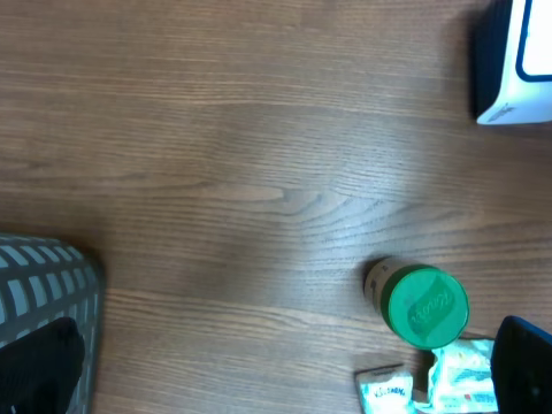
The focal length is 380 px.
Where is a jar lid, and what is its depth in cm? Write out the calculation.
Pixel: (426, 306)
Endpoints: (399, 280), (457, 337)
Apparent size = √((457 - 399)² + (337 - 280)²) = 81 px
True size ≈ 6.5 cm
Distance from the camera = focal length × true size / apparent size = 380 × 6.5 / 81 = 30.5 cm
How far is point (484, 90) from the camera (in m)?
0.358
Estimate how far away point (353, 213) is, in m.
0.385
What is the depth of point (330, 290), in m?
0.384
